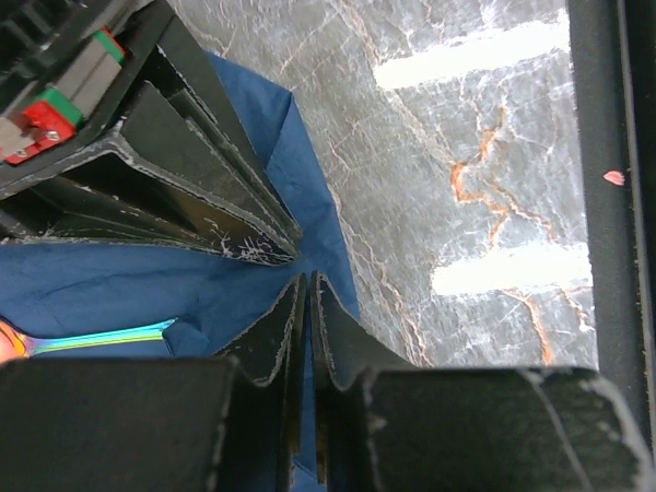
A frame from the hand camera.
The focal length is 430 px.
Would pulling the paper napkin at pixel (120, 284) to the left bring it closer to the centre of the photo? Return JSON. -> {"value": "no"}
Would a person facing the camera need to reach to their left to get the paper napkin at pixel (120, 284)? Return JSON. -> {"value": "no"}
